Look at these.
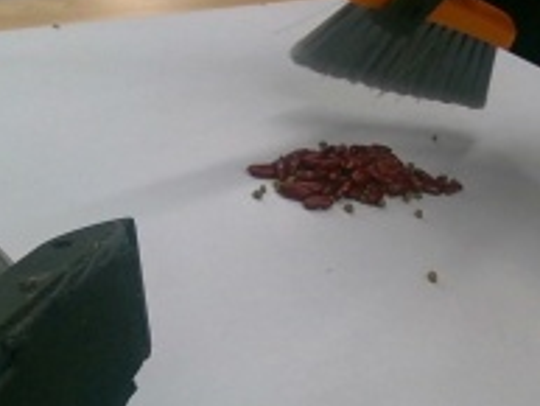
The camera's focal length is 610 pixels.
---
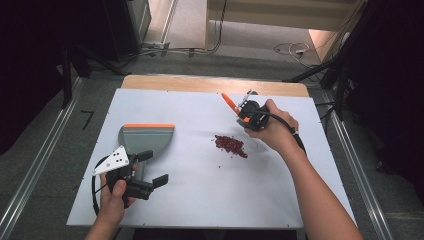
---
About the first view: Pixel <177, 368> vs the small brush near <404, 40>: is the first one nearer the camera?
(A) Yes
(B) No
(A) Yes
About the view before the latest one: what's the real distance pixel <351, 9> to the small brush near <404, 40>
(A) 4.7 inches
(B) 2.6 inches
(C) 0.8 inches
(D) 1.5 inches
(D) 1.5 inches
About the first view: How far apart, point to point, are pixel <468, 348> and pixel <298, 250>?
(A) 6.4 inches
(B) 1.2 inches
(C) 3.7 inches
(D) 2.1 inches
(C) 3.7 inches
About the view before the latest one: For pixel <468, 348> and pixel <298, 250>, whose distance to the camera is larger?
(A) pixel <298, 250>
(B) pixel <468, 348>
(A) pixel <298, 250>
